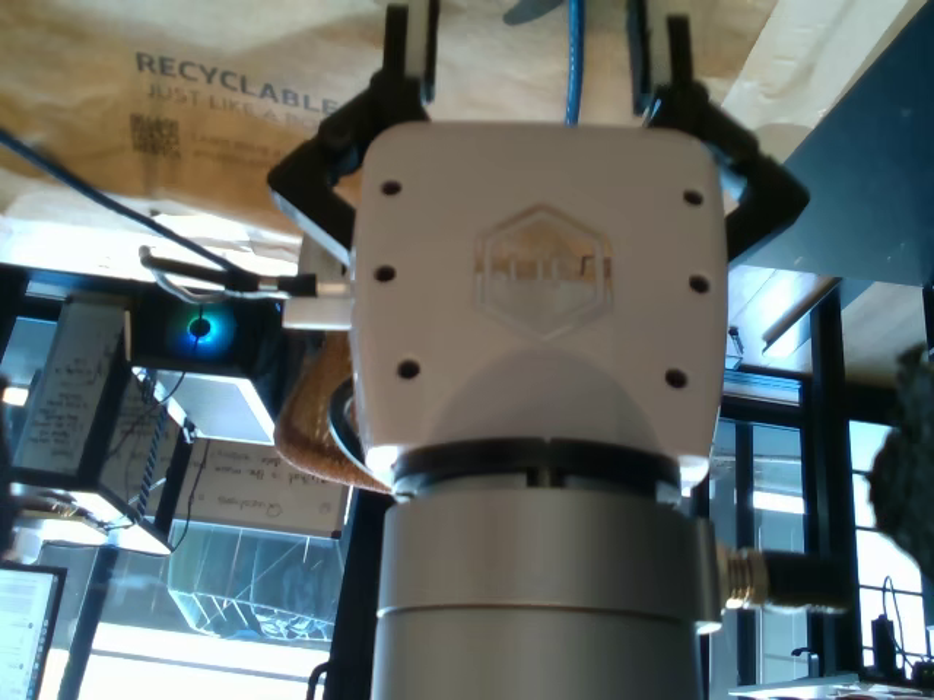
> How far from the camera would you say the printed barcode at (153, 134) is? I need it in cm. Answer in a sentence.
The camera depth at the printed barcode at (153, 134) is 44.2 cm.
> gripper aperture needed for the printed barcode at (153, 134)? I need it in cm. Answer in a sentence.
To grasp the printed barcode at (153, 134), the gripper must open about 2.2 cm.
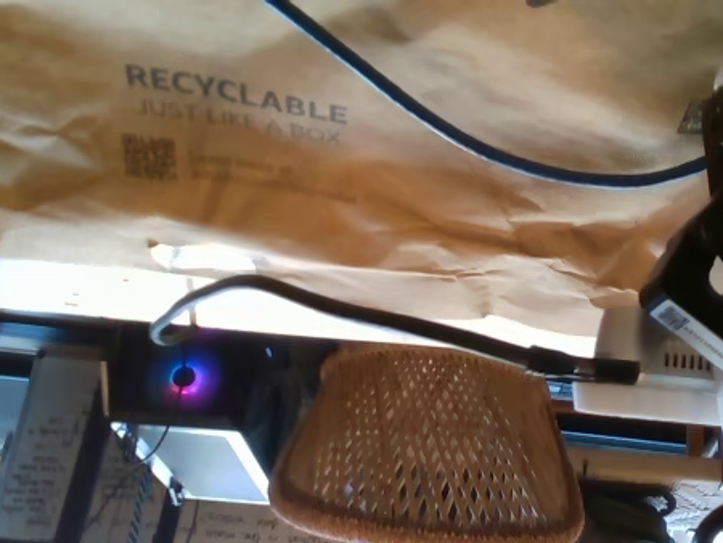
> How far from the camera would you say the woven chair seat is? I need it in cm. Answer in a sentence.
The camera depth at the woven chair seat is 150.5 cm.
